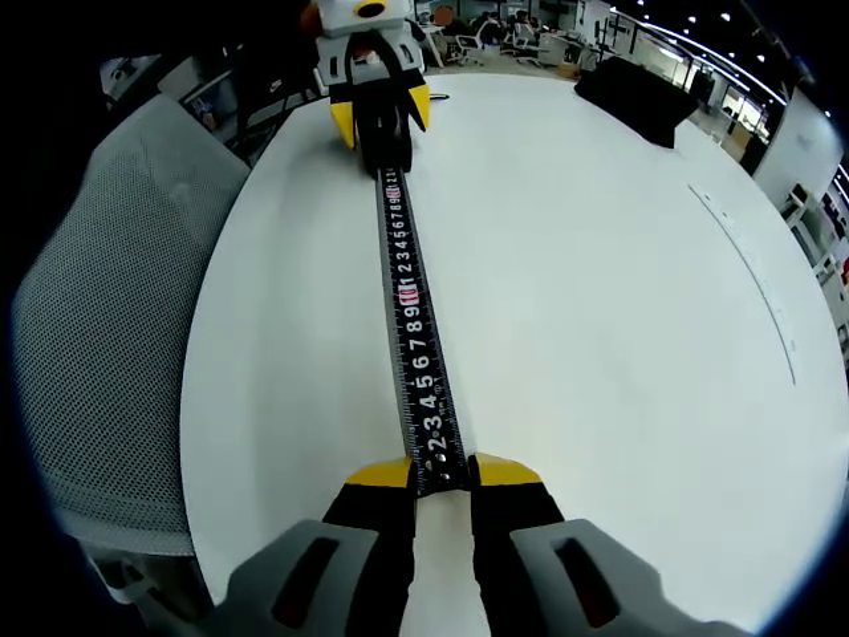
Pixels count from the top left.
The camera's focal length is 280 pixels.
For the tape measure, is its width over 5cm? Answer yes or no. no
